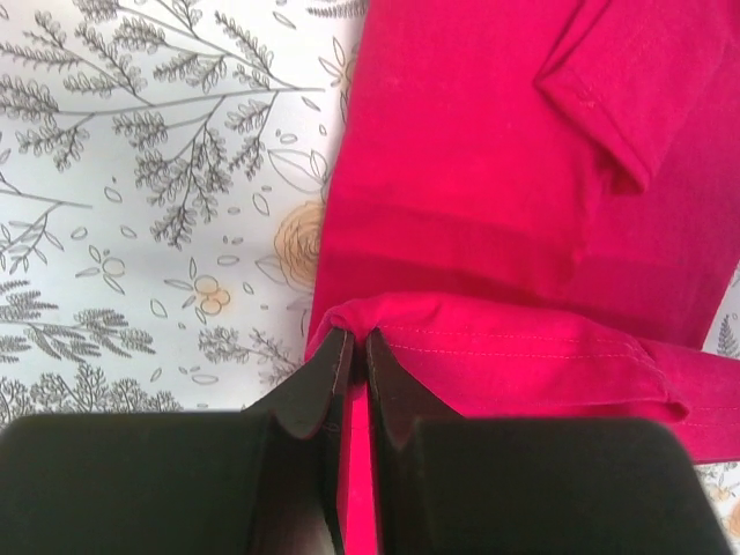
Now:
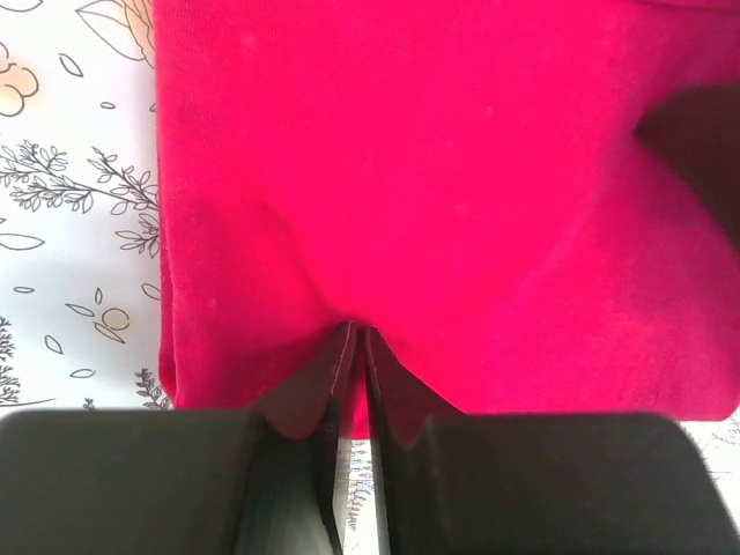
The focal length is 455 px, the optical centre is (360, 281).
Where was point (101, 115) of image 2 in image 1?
[260, 312]
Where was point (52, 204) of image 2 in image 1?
[226, 358]
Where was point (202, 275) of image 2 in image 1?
hidden
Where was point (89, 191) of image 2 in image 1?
[247, 351]
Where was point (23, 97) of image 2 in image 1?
[221, 305]
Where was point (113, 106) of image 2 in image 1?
[267, 307]
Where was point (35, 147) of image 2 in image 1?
[222, 329]
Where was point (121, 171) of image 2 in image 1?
[266, 340]
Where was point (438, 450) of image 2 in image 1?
on the gripper
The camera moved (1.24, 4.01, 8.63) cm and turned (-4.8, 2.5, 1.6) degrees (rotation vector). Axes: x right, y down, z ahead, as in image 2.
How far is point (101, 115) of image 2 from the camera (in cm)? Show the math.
Same point in image 1: (260, 312)
Lens distortion: small
Without the rotation = (260, 312) rotated by (4.8, -2.5, -1.6) degrees = (240, 277)
Shift in y = 277 − 115 = 162 px
Pixels from centre = 277 − 281 = -4 px
Depth = (focal length × move down − pixels from centre × move ahead) / shift = (455 × 4.01 − (-4) × 8.63) / 162 = (1824.55 − (-34.52)) / 162 = 1859.07 / 162 = 11.5 cm
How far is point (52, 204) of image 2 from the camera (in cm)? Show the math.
Same point in image 1: (226, 358)
Lens distortion: small
Without the rotation = (226, 358) rotated by (4.8, -2.5, -1.6) degrees = (207, 324)
Shift in x = 207 − 52 = 155 px
Pixels from centre = 207 − 360 = -153 px
Depth = (focal length × move right − pixels from centre × move ahead) / shift = (455 × 1.24 − (-153) × 8.63) / 155 = (564.2 − (-1320.39)) / 155 = 1884.59 / 155 = 12.2 cm
